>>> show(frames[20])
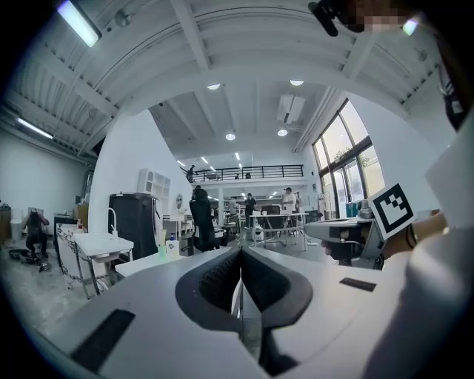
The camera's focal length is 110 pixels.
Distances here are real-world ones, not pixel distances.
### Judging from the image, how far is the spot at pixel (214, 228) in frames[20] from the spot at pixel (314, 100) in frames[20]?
~6.36 m

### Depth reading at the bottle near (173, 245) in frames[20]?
The depth is 0.68 m.

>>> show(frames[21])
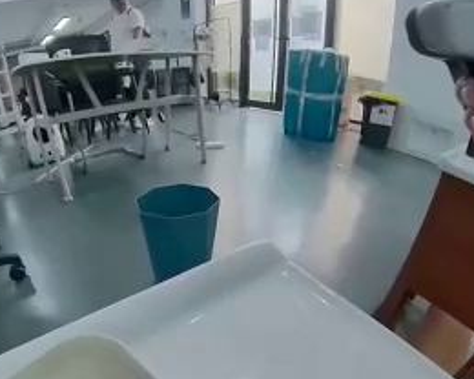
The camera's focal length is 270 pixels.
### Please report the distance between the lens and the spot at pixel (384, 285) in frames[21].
Approximately 0.96 m.

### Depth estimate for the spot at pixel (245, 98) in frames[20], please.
Its depth is about 4.53 m.

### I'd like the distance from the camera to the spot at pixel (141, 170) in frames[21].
1.90 m or so.

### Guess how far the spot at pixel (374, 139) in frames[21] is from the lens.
Its depth is about 2.98 m.

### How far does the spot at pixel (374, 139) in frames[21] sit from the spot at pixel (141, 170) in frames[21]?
Around 2.42 m, point to point.

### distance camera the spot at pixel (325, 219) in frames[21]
It's roughly 1.38 m from the lens.

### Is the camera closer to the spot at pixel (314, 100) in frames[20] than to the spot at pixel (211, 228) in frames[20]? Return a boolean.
false

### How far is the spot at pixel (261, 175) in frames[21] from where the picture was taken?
The camera is 1.87 m from the spot at pixel (261, 175) in frames[21].

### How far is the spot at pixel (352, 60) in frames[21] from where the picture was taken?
That's 3.63 m.

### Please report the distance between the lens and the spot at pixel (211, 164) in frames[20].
Roughly 8.63 m from the viewpoint.

